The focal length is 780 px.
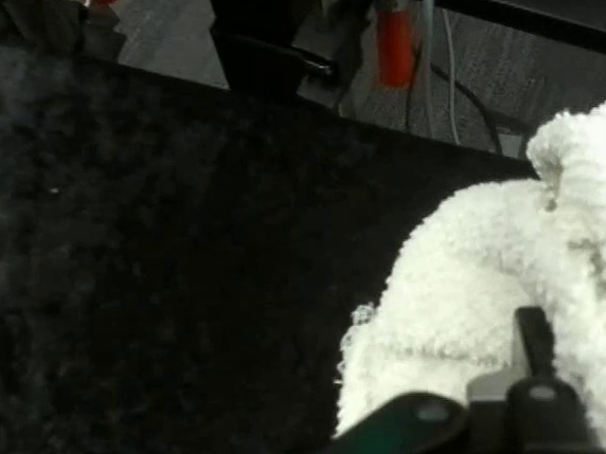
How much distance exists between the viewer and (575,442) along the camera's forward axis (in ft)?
0.333

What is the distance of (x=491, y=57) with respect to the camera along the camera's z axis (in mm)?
1445

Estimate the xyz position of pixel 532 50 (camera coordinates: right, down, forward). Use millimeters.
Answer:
(436, -339, 1443)

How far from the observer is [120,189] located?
0.288 m

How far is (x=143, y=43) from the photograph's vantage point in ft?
5.232

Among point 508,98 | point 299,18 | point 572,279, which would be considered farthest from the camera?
point 508,98

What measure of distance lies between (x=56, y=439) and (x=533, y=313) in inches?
6.34

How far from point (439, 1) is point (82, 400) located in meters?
0.244

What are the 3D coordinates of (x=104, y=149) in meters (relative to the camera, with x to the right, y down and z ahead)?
(-0.069, -0.027, 0.296)

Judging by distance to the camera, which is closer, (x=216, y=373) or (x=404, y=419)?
(x=404, y=419)

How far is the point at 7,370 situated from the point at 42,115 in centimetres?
9.6

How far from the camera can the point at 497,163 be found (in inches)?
10.82

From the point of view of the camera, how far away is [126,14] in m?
1.630

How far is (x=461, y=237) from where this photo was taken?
16.7cm

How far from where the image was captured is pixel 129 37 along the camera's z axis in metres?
1.592

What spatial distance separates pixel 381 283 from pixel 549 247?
0.114m

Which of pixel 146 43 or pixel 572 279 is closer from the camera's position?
pixel 572 279

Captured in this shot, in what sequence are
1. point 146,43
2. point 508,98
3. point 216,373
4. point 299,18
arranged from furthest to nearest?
point 146,43, point 508,98, point 299,18, point 216,373

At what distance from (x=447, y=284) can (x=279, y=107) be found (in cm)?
14.9

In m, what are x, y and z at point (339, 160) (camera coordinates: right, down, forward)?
(0.014, -0.024, 0.283)

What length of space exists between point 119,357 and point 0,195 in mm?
77

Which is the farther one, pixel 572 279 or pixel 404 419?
pixel 572 279

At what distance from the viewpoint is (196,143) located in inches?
11.53
